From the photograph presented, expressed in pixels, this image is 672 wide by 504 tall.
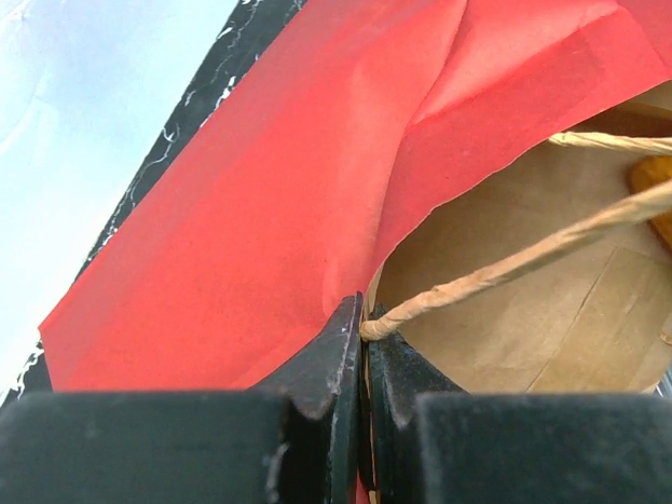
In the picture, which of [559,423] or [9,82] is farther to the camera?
[9,82]

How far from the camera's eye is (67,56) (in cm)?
41.5

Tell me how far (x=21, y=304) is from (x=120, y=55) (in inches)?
9.84

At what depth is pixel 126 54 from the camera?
1.504 ft

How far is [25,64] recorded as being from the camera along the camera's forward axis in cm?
39.1

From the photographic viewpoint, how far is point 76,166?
45.2 cm

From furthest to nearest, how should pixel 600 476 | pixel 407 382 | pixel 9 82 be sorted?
pixel 9 82 → pixel 407 382 → pixel 600 476

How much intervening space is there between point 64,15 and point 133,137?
0.370ft

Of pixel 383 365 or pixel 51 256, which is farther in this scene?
pixel 51 256

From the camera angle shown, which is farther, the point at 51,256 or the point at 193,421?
the point at 51,256

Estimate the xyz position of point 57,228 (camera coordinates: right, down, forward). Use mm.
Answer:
(-259, -22, 453)

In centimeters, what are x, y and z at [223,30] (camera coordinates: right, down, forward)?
(-11.6, -23.1, 49.5)

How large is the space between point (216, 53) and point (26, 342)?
0.325 meters

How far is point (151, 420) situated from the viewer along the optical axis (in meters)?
0.034

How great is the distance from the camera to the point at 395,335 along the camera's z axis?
11.1cm

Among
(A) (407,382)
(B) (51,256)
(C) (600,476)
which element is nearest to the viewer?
(C) (600,476)

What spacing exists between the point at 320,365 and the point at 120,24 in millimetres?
463

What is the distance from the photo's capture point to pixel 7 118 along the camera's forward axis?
15.45 inches

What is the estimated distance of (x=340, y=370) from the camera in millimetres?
90

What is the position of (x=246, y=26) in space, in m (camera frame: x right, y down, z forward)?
(-0.091, -0.232, 0.487)

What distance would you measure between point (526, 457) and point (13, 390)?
485mm

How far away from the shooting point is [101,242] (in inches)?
17.28
